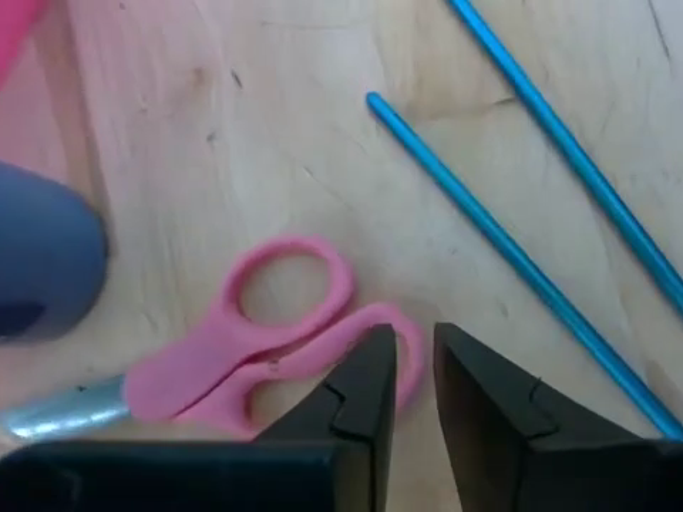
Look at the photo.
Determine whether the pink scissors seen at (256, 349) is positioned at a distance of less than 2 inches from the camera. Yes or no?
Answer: no
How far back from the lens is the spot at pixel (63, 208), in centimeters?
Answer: roughly 12.7 centimeters
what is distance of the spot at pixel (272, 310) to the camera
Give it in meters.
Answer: roughly 0.128 meters
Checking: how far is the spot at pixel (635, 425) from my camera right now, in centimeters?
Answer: roughly 11.3 centimeters
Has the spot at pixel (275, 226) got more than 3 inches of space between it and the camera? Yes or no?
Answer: yes
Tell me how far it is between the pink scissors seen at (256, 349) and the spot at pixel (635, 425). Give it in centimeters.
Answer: roughly 10.1 centimeters
